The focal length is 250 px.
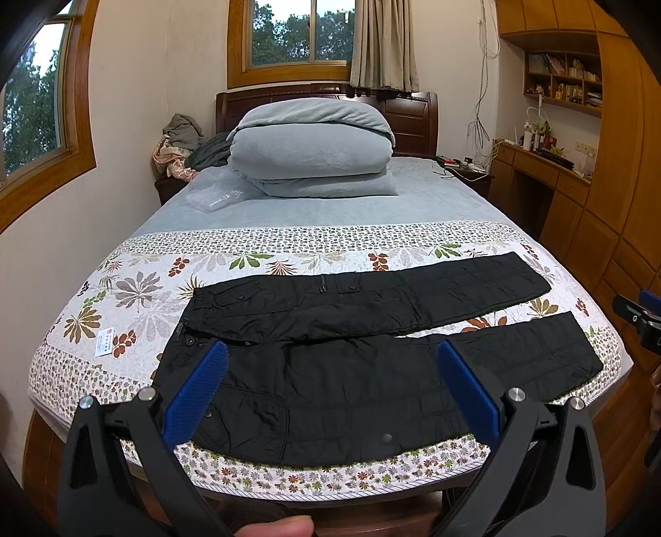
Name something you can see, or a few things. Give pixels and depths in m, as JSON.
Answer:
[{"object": "floral quilt", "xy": [136, 289], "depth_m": 0.531}, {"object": "folded grey duvet", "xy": [314, 153], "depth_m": 0.964}, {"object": "plastic bag", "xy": [215, 196], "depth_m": 1.007}, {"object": "bed", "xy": [331, 211], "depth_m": 0.967}]

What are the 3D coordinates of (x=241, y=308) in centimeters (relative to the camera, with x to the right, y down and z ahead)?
(-19.4, 7.9, 51.5)

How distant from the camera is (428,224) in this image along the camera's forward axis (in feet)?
2.842

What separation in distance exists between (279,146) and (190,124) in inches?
58.14

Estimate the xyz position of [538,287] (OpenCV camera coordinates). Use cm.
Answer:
(57.8, 4.4, 53.3)

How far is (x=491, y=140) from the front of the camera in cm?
193.5

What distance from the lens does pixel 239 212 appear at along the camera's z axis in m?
0.957

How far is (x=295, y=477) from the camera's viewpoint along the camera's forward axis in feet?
0.844

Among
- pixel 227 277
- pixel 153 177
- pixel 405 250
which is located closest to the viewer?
pixel 227 277

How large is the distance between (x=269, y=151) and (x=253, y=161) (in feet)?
0.270

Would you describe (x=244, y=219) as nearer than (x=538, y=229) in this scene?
Yes

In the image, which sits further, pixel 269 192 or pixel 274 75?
pixel 274 75

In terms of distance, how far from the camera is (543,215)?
5.588ft

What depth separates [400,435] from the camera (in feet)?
0.977

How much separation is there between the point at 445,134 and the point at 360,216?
175.5 centimetres

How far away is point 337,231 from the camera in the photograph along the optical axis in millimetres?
828

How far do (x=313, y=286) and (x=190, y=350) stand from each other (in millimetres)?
303

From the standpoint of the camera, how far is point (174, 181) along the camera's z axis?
1609 millimetres
